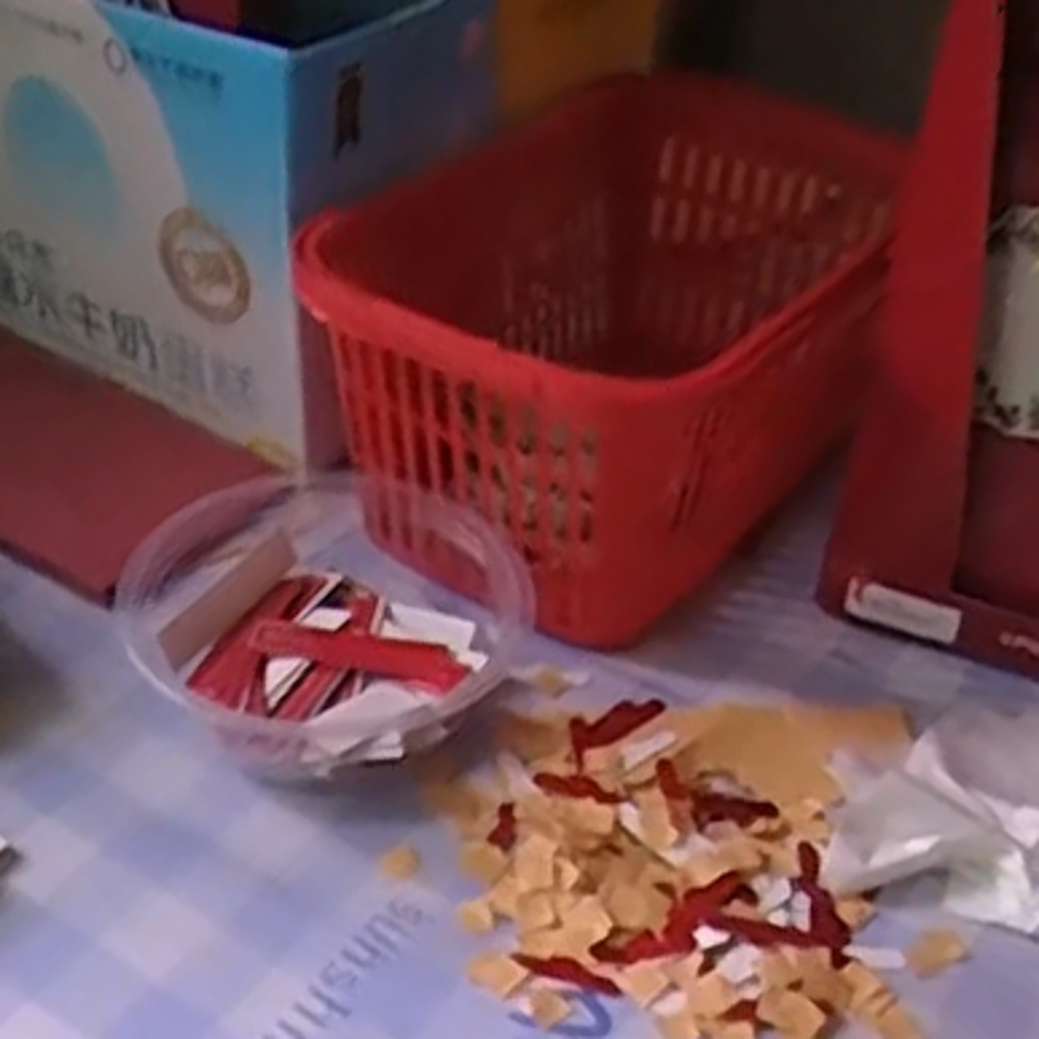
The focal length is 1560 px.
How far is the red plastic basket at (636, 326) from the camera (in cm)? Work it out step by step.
Edges: (290, 264), (888, 264)
True span: about 21.2 cm
Apparent span = 888 - 290 = 598 px
Distance = focal length * true span / apparent span = 1560 * 21.2 / 598 = 55.3 cm
